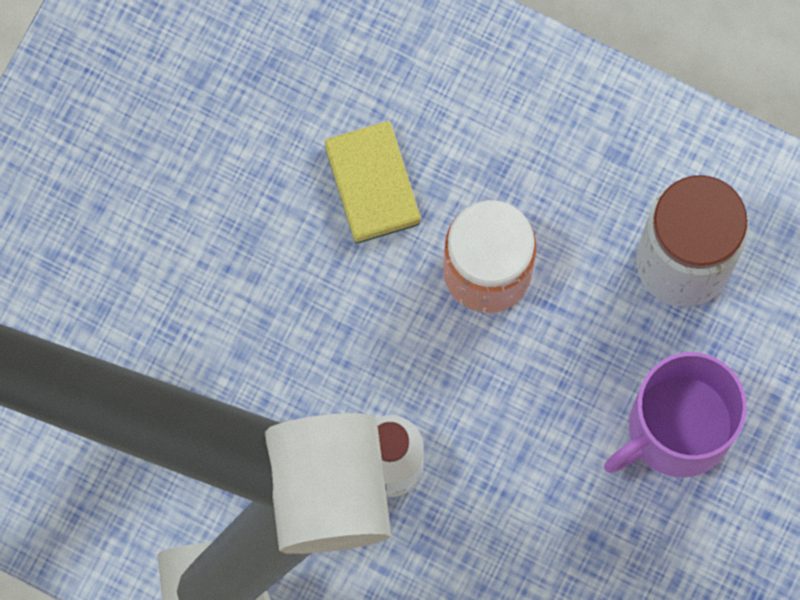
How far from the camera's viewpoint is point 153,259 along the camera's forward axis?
241.2 centimetres

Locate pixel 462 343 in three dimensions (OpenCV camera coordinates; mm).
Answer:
(51, 36, 2396)

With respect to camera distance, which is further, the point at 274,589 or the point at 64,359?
the point at 274,589

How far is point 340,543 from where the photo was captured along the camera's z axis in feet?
5.602

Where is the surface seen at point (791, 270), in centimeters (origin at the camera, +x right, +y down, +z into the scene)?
(32.2, -2.4, 240.8)

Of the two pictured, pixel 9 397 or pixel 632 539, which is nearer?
pixel 9 397

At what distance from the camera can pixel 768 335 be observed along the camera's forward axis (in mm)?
2397

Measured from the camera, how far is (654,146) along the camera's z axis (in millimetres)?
2431

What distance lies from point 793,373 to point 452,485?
0.294m

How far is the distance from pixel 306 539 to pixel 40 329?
2.522 ft

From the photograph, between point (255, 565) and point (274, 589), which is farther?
point (274, 589)

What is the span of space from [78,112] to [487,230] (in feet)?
1.233

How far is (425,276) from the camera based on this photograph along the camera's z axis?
2.408m

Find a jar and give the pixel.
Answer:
(489, 256)

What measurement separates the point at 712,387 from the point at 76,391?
2.381 feet

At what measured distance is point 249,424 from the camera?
1736 mm

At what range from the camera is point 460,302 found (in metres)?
2.393

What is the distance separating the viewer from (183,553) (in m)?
2.153

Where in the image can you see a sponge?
(372, 182)
